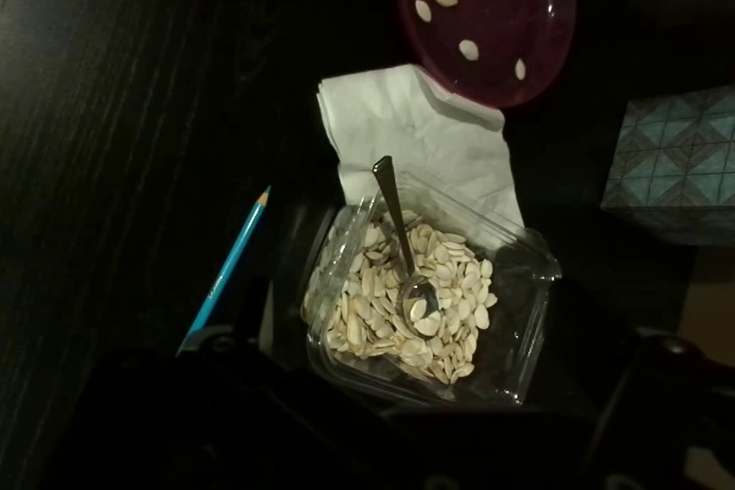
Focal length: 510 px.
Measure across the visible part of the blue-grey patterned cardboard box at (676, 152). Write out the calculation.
True size ~ 14.5 cm
Edges: (676, 95), (676, 243)
Size in pixels = 243 - 95 = 148 px
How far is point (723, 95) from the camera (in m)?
0.44
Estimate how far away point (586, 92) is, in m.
0.48
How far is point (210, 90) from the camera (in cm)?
32.4
